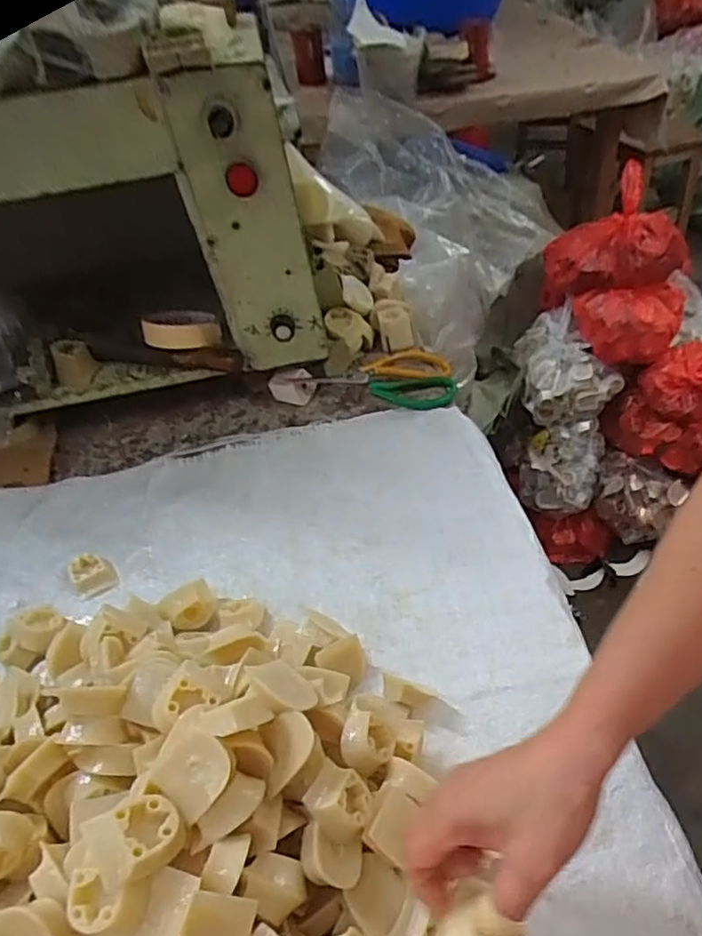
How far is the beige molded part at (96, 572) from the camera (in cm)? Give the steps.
Edges: (67, 575), (118, 575)
True size ≈ 4.8 cm
Size in the image = 118 − 67 = 51 px
Focal length ≈ 630 px
Distance from the camera = focal length × true size ÷ size in the image = 630 × 4.8 ÷ 51 = 59.3 cm
